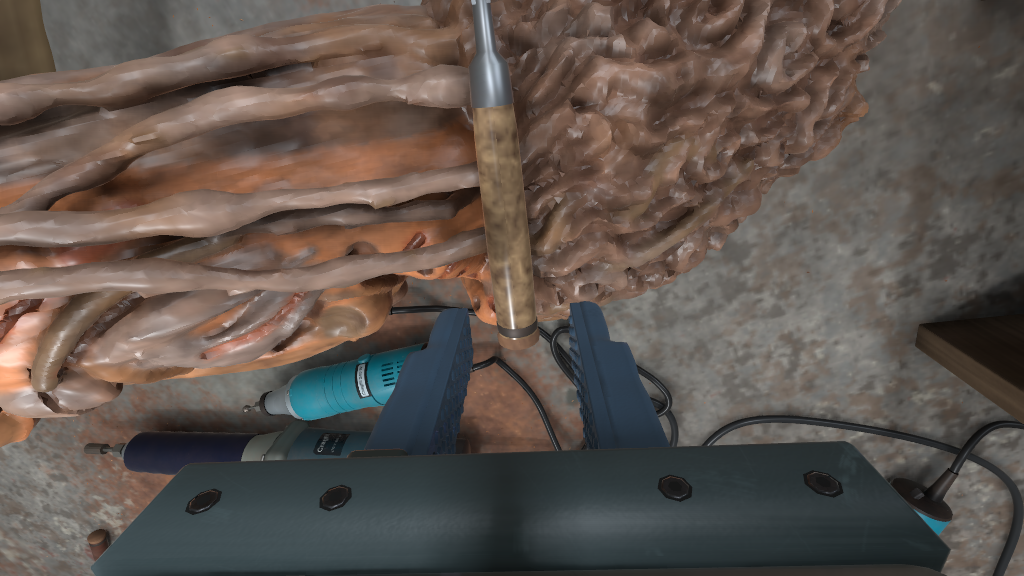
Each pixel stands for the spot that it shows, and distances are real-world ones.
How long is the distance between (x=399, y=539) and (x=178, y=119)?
6.01 inches

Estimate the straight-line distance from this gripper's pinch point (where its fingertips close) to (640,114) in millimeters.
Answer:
95

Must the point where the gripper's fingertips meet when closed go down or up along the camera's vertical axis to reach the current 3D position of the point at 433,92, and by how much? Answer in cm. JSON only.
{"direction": "up", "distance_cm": 8.6}

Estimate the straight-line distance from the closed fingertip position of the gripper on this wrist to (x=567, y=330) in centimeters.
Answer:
26.6

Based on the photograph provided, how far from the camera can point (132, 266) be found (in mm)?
141

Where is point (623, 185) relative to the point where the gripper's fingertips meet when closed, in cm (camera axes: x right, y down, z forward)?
(4.2, -5.6, 2.0)

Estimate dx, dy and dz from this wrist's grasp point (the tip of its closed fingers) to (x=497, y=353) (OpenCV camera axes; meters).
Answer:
(-0.017, 0.050, 0.290)

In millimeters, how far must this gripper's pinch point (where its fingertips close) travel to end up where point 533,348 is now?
288

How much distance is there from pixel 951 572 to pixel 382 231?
0.718m

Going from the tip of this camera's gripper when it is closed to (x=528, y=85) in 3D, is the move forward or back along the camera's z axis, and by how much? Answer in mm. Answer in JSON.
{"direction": "forward", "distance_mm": 20}

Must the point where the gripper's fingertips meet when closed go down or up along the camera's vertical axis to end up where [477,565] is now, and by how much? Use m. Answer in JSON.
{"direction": "down", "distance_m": 0.021}

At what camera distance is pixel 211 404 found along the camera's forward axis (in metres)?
0.517

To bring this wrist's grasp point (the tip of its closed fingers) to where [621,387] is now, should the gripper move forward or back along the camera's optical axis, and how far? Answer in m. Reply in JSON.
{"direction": "back", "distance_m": 0.054}

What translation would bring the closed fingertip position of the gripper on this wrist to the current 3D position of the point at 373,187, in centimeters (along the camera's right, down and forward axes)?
(-5.4, -5.2, 0.4)

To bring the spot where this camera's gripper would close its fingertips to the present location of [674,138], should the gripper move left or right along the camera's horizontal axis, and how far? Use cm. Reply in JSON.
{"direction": "right", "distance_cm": 6.4}

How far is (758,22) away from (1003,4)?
0.924 feet

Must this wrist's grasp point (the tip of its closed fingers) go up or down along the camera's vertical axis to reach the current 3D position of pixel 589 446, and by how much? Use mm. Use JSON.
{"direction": "down", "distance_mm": 22}

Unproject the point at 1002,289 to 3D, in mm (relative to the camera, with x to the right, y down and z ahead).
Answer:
(411, 1, 380)

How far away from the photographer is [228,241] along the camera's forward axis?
16.8cm

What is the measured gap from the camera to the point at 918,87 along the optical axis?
0.329 meters
